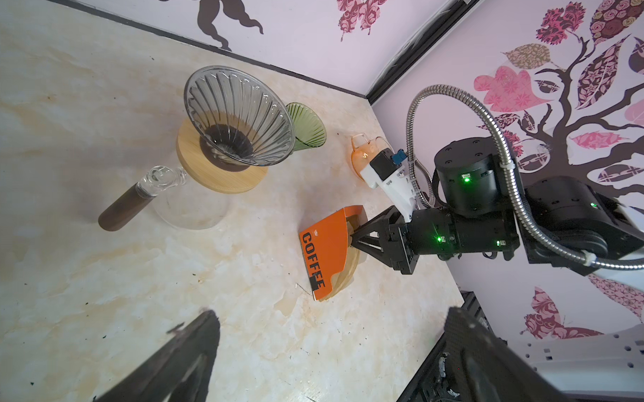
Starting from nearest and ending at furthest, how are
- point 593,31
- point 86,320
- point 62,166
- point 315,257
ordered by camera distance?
point 86,320 → point 62,166 → point 315,257 → point 593,31

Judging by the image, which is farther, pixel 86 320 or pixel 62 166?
pixel 62 166

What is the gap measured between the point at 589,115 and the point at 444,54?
0.402m

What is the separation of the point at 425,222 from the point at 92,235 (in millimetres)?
385

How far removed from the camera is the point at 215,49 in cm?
52.1

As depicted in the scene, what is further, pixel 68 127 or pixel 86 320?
pixel 68 127

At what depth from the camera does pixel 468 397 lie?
0.269 ft

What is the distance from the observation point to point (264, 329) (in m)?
0.339

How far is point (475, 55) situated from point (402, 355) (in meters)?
0.770

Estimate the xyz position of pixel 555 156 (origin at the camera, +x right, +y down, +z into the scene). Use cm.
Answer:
(58.9, -10.4, 56.3)

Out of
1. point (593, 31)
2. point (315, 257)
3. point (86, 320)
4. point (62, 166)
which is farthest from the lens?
point (593, 31)

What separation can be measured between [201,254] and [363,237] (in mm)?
233

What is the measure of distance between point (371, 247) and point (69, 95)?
445mm

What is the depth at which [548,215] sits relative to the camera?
22.2cm

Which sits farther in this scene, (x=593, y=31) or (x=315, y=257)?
(x=593, y=31)

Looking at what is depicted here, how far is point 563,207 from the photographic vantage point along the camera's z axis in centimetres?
21.6

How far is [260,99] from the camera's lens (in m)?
0.268

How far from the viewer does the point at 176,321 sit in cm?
28.7

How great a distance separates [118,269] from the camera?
0.274 m

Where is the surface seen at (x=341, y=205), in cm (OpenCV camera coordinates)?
(4.5, 0.8, 53.6)

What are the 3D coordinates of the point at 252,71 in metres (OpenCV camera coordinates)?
(-0.160, -0.281, 0.538)

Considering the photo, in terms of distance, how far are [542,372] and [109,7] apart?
3.241ft

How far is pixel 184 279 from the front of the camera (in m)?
0.307
